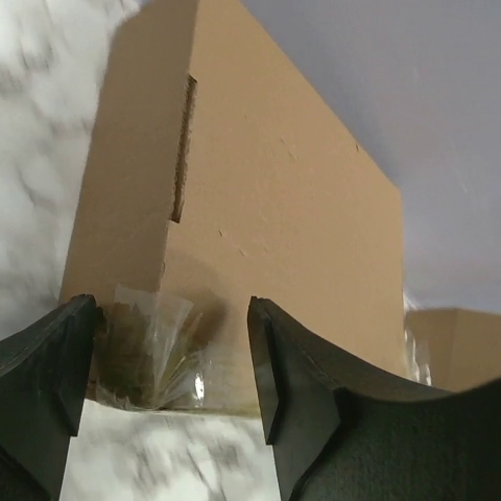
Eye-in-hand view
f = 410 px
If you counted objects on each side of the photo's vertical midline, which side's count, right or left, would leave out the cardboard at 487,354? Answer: left
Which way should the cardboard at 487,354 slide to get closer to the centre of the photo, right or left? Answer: left
